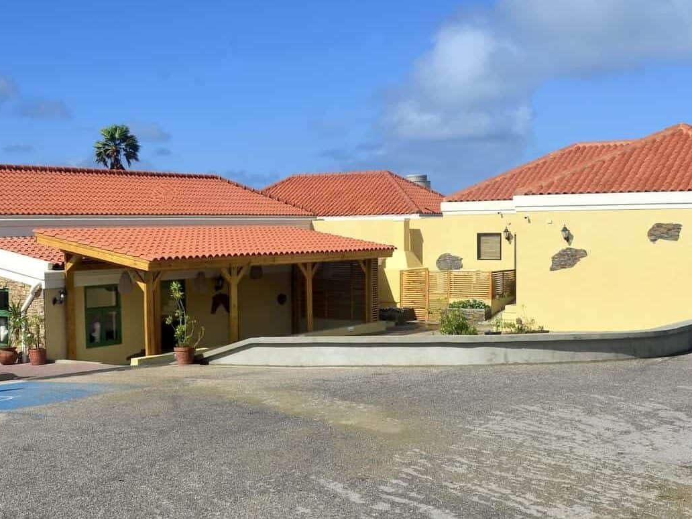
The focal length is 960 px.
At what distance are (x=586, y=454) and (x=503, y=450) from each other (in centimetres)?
80

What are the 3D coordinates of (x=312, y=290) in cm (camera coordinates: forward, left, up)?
(2592, 93, -85)

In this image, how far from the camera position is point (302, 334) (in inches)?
902

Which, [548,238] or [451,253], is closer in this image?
[548,238]

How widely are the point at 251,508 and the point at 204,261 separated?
12.3 metres

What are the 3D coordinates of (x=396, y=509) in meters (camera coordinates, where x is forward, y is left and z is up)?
(7.51, -0.39, -1.95)

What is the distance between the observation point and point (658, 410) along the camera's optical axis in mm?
11894

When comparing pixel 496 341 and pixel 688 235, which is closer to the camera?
pixel 496 341

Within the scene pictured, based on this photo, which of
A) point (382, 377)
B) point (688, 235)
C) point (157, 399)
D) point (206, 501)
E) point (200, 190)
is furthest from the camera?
point (200, 190)

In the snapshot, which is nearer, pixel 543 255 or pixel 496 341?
pixel 496 341

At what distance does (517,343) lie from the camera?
16.4 metres

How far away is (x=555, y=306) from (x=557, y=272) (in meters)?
0.78

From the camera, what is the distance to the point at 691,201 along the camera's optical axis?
20659 mm

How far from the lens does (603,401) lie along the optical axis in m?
12.5

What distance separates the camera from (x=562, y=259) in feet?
72.1

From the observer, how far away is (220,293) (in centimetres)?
2319

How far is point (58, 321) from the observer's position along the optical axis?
18.4m

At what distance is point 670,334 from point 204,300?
34.9ft

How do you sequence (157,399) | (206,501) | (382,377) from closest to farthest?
(206,501), (157,399), (382,377)

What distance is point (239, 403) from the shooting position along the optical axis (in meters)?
12.3

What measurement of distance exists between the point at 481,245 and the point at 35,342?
48.9ft

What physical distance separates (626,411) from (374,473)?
14.7 feet

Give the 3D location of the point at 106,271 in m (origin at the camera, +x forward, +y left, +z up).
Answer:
(19.28, 4.91, -0.24)
